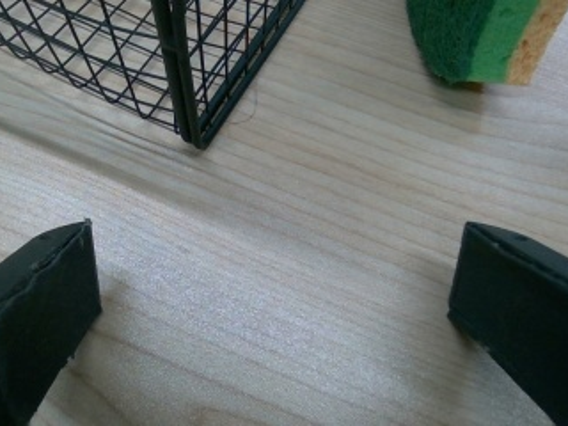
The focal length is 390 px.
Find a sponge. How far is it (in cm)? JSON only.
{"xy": [487, 34], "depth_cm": 10.6}
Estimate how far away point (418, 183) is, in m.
0.113
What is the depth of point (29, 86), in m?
0.132
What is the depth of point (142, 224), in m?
0.108
